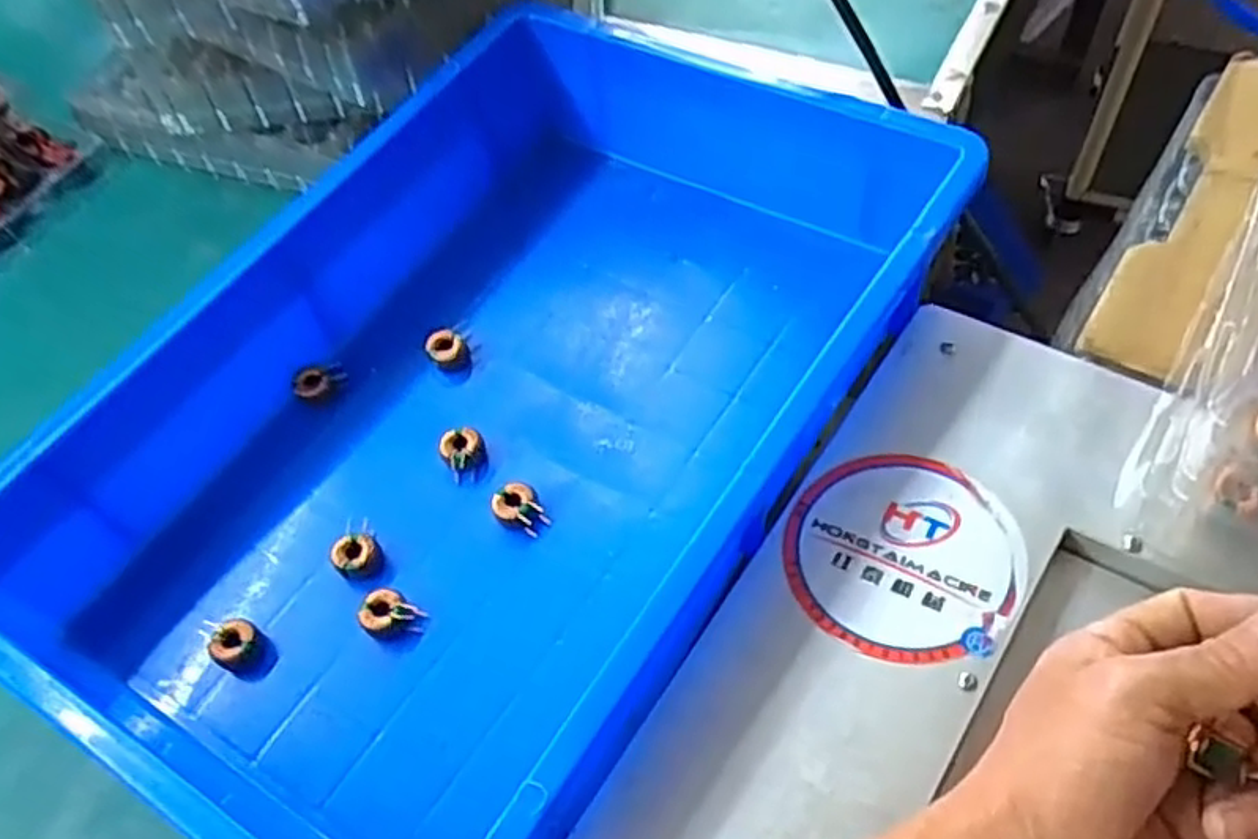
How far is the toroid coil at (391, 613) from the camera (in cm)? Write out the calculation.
Opposite edges: (356, 615), (426, 615)
True size: about 3.2 cm
Size in pixels = 426 - 356 = 70 px
Focal length: about 910 px
Depth = focal length * true size / size in pixels = 910 * 3.2 / 70 = 41.6 cm
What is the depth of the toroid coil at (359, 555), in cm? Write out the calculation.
Opposite edges: (329, 554), (383, 554)
True size: about 2.6 cm
Size in pixels = 383 - 329 = 54 px
Depth = focal length * true size / size in pixels = 910 * 2.6 / 54 = 43.8 cm
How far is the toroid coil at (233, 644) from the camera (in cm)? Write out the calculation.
Opposite edges: (206, 644), (260, 644)
True size: about 2.4 cm
Size in pixels = 260 - 206 = 54 px
Depth = focal length * true size / size in pixels = 910 * 2.4 / 54 = 40.4 cm
